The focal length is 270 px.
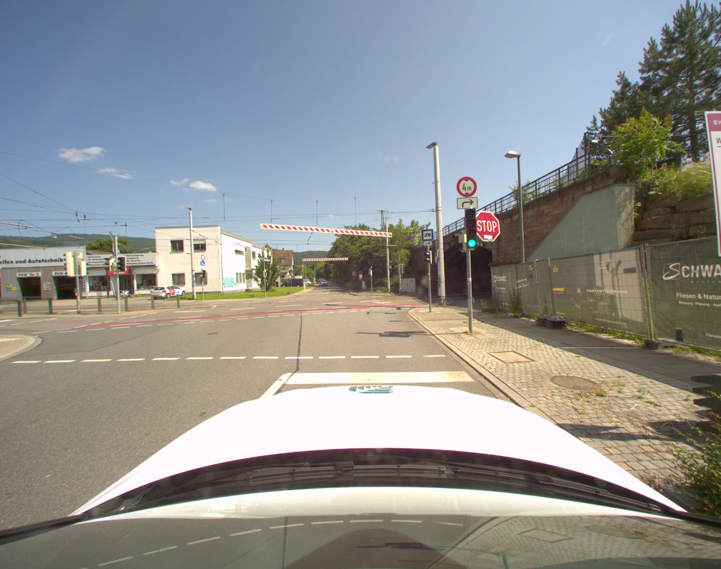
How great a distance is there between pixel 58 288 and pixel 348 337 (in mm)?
54111

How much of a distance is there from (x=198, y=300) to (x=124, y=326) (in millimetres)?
19489

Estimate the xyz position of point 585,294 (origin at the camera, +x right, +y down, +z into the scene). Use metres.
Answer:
(5.66, 0.25, 6.73)

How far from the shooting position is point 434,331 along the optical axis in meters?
8.43

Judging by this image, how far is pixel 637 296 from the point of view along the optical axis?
5394mm

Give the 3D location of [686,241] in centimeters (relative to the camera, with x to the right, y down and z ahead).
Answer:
(1025, -135, 833)

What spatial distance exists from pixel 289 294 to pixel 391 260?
13.8 m

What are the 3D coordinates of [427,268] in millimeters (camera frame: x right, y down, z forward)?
(8492, -2039, 34211)

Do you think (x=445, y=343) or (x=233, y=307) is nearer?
(x=445, y=343)

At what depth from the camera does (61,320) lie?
13.9 m

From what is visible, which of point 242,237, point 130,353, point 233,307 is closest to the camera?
point 130,353

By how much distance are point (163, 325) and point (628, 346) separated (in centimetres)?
1421

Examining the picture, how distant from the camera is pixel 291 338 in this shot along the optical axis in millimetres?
7787

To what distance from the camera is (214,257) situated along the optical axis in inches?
1396

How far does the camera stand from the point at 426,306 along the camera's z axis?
56.5 feet

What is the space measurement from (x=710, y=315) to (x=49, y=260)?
55.1 meters

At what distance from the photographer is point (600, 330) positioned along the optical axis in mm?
6741

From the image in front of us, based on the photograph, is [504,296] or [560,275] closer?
[560,275]

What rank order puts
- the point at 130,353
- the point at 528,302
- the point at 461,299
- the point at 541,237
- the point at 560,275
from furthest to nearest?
the point at 461,299, the point at 541,237, the point at 528,302, the point at 560,275, the point at 130,353

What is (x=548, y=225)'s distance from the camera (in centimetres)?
1381

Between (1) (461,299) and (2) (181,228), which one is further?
(2) (181,228)

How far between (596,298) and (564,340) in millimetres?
1417

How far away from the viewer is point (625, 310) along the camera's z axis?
5690mm
